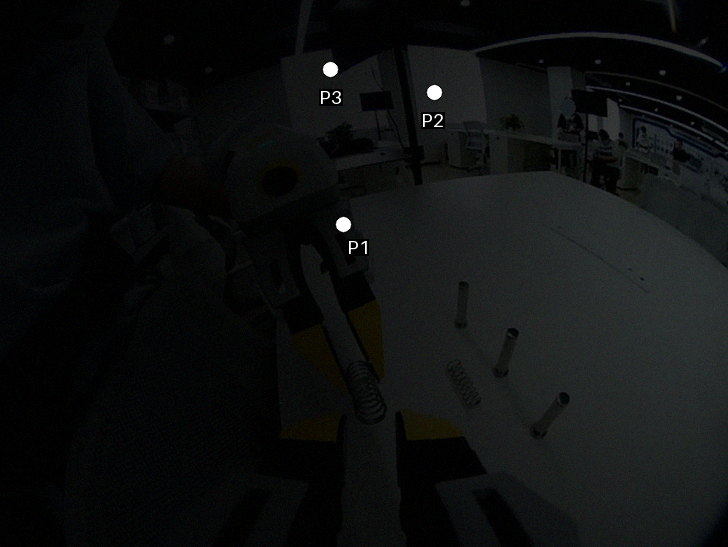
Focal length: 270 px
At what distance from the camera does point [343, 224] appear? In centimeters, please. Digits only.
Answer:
19
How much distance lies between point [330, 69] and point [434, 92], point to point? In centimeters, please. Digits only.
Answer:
185
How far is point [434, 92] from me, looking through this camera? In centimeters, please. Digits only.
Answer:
382
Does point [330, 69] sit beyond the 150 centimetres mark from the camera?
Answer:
yes
